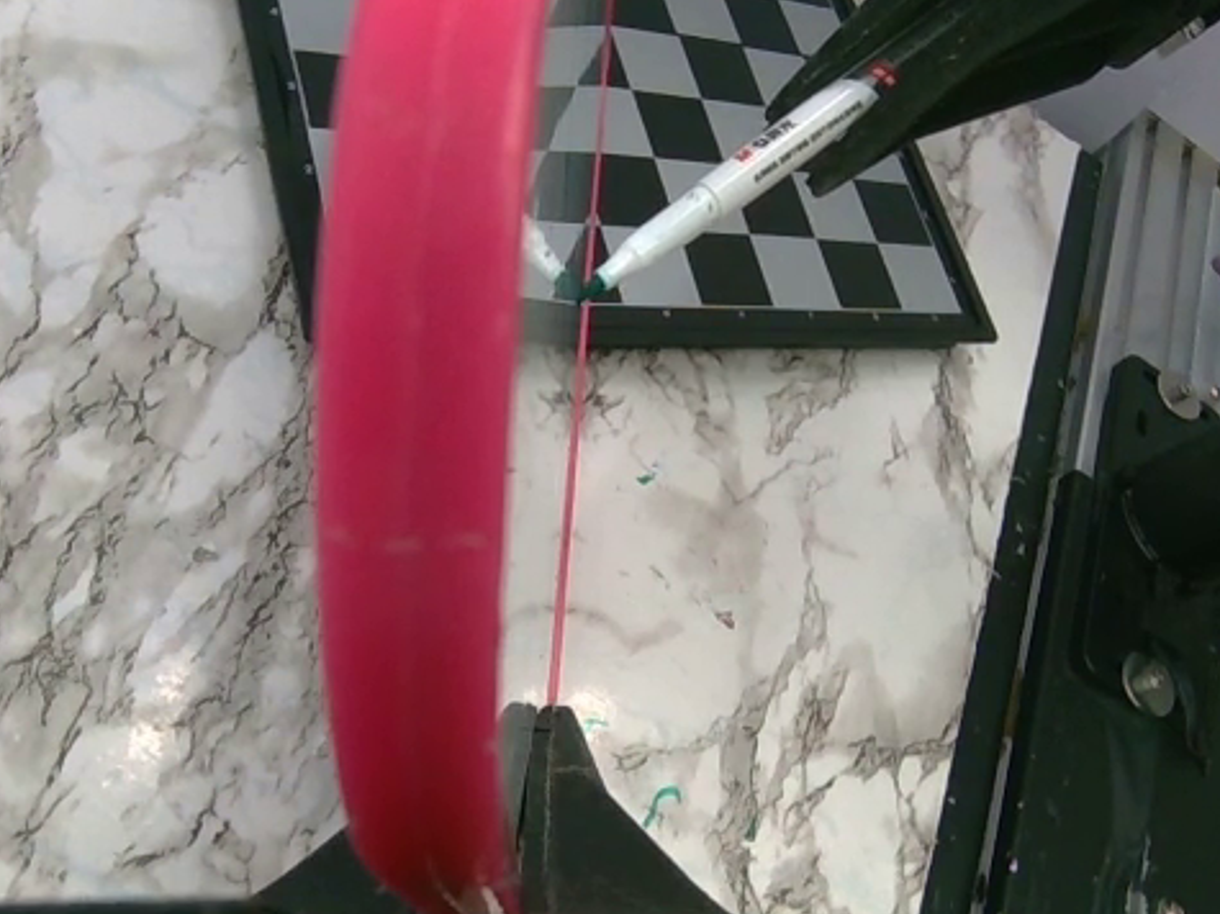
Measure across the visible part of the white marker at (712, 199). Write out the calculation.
Physical size ≈ 7.5 cm
Opposite edges: (586, 291), (873, 83)
Size in the image = √((873 - 586)² + (291 - 83)²) = 354 px
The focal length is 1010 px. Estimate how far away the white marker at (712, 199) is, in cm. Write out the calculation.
Depth = focal length · physical size / size in the image = 1010 · 7.5 / 354 = 21.4 cm
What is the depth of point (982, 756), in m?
0.401
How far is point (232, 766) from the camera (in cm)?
28.9
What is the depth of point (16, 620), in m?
0.281
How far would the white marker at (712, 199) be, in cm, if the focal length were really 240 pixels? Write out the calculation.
Depth = focal length · physical size / size in the image = 240 · 7.5 / 354 = 5.1 cm
